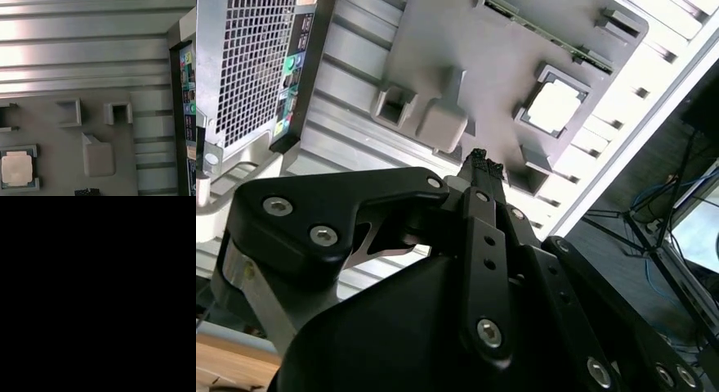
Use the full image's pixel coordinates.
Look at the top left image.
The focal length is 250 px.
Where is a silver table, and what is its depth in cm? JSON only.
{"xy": [62, 14], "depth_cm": 38.3}
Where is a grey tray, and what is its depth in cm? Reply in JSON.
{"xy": [56, 133], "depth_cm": 37.0}
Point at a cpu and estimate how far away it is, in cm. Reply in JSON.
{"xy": [16, 169], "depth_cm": 35.2}
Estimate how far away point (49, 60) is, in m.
0.38
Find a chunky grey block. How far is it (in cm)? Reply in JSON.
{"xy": [98, 159], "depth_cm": 23.1}
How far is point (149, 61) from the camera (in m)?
0.38
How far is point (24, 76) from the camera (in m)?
0.38
